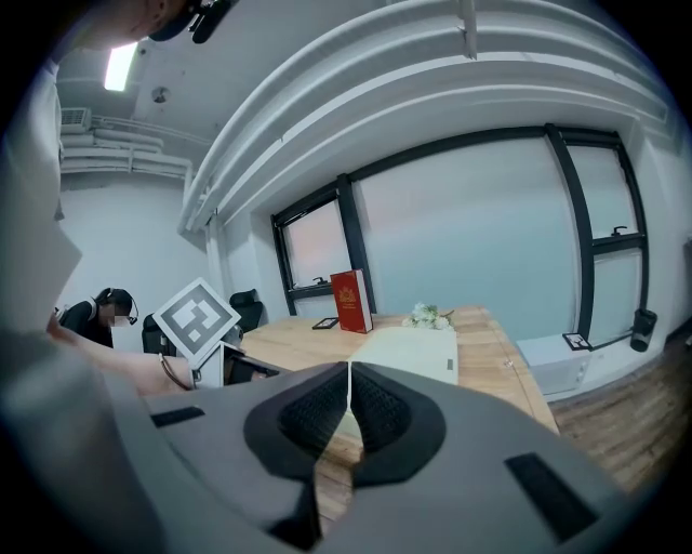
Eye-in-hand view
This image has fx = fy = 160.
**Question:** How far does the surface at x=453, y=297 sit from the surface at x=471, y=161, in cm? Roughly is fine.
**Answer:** 95 cm

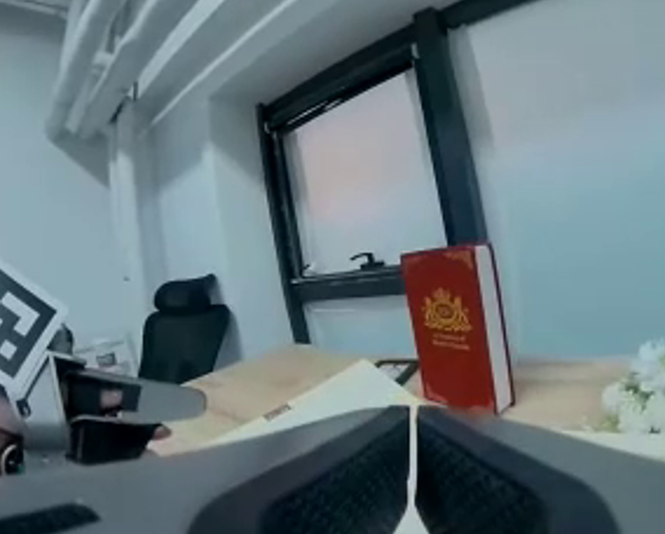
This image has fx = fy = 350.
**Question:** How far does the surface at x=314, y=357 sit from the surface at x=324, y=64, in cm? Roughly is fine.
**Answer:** 111 cm

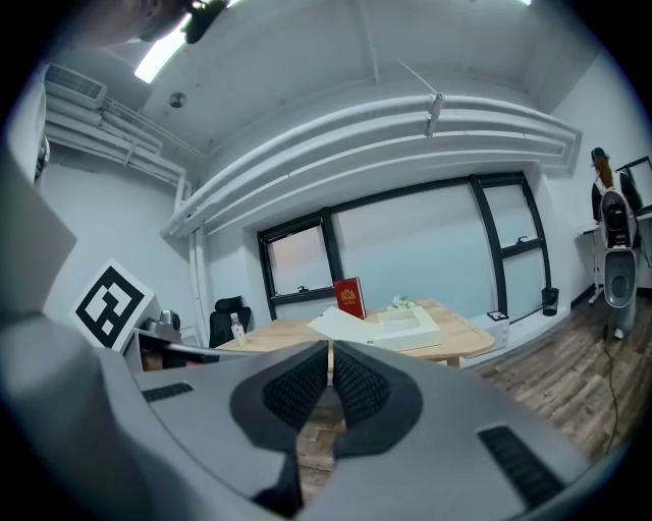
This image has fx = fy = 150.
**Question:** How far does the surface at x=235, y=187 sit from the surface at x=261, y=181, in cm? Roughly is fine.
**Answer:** 26 cm

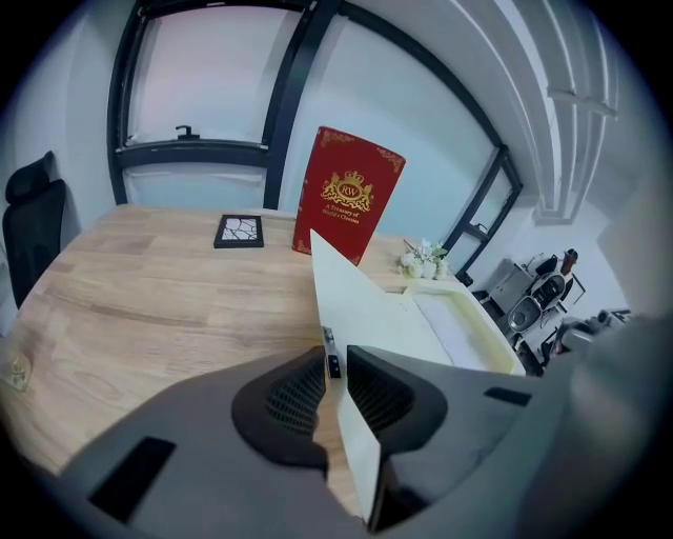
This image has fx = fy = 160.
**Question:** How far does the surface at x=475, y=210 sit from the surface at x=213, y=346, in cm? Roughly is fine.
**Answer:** 195 cm

